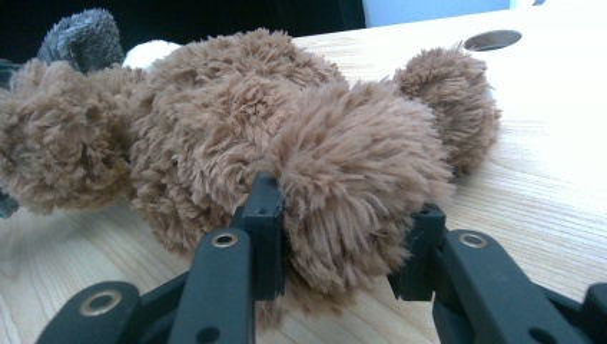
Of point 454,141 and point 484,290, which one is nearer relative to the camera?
point 484,290

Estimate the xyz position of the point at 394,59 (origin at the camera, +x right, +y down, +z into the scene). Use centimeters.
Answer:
(10.3, -12.7, 35.0)

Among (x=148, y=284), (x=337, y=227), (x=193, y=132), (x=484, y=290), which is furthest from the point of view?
(x=148, y=284)

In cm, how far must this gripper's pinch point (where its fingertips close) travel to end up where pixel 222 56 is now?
7.3

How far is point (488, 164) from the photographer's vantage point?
0.610 ft

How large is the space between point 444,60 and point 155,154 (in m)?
0.145

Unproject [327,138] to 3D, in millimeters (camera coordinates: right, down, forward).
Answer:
(6, -9, 83)

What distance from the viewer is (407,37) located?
1.275ft

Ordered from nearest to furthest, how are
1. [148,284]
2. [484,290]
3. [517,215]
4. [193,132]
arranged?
[484,290], [193,132], [517,215], [148,284]

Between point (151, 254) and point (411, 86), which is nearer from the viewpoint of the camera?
point (411, 86)

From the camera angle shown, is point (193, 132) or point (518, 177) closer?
point (193, 132)

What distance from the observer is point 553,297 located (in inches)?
2.44

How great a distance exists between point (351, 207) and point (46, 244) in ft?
1.077

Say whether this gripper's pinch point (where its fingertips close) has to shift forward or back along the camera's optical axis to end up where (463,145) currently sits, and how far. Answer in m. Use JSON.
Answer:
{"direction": "forward", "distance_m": 0.057}

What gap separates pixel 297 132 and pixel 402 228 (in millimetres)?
37

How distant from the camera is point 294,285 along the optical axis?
3.21 inches

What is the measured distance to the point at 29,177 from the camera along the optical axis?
0.161 metres

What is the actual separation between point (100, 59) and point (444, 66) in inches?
9.05

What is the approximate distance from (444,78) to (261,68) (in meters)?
0.095

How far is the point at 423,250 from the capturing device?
0.252ft

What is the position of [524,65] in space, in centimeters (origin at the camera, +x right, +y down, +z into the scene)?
(18.4, -8.8, 25.6)

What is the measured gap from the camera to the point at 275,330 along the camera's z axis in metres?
0.148

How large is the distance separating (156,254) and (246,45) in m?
0.162

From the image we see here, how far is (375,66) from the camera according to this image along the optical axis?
350 millimetres

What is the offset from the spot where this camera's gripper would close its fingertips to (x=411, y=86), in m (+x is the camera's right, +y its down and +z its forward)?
(0.048, -0.051, 0.050)

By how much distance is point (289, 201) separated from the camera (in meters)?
0.078

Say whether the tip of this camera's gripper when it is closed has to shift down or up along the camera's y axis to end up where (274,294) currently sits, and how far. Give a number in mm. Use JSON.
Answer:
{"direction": "down", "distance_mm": 23}
